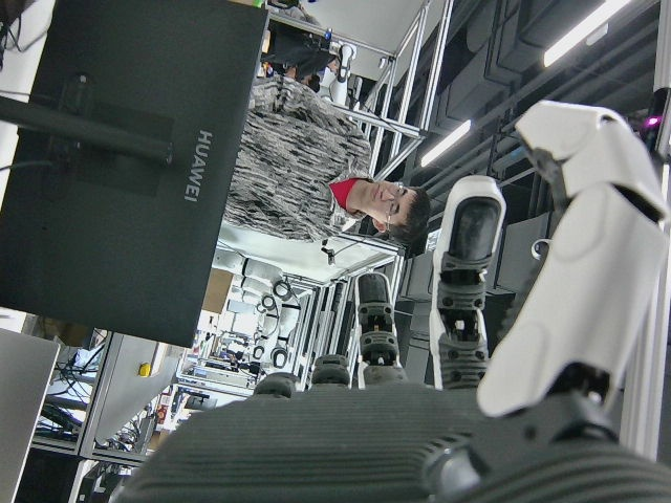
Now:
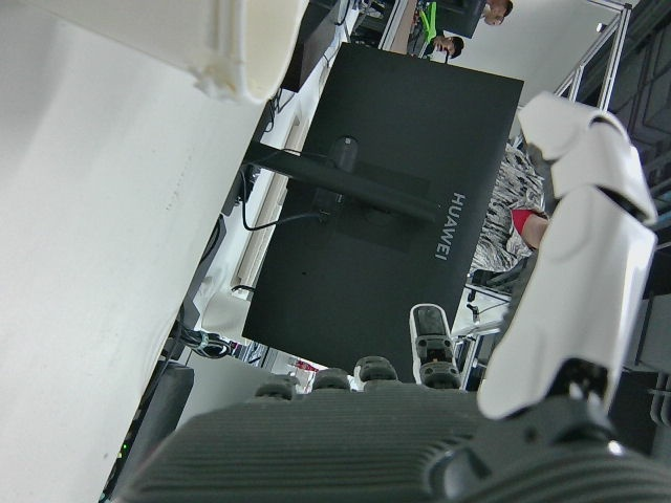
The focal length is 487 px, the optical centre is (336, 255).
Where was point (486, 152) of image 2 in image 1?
[233, 86]
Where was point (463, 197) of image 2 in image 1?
[210, 135]
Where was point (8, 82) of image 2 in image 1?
out of view
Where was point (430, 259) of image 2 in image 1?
[180, 202]
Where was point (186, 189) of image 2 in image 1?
out of view
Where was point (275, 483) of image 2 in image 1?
on the gripper
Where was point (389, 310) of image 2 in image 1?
[140, 258]
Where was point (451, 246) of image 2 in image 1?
[201, 187]
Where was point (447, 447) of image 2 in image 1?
on the gripper
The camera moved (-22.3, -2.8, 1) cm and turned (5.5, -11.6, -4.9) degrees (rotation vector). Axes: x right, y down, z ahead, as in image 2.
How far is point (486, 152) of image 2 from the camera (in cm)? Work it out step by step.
Match in image 1: (233, 86)
Lens distortion: small
With the camera's turn undone = (233, 86) rotated by (-5.5, 11.6, 4.9) degrees = (347, 136)
Shift in x = 347 − 486 = -139 px
Pixels from centre = 347 − 336 = 11 px
Depth = (focal length × move right − pixels from centre × move ahead) ÷ shift = (487 × (-22.3) − 11 × 1) ÷ (-139) = (-10860.1 − 11) ÷ (-139) = -10871.1 ÷ (-139) = 78.2 cm
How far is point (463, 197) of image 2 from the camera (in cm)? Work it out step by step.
Match in image 1: (210, 135)
Lens distortion: small
With the camera's turn undone = (210, 135) rotated by (-5.5, 11.6, 4.9) degrees = (321, 181)
Shift in x = 321 − 463 = -142 px
Pixels from centre = 321 − 336 = -15 px
Depth = (focal length × move right − pixels from centre × move ahead) ÷ shift = (487 × (-22.3) − (-15) × 1) ÷ (-142) = (-10860.1 − (-15)) ÷ (-142) = -10845.1 ÷ (-142) = 76.4 cm
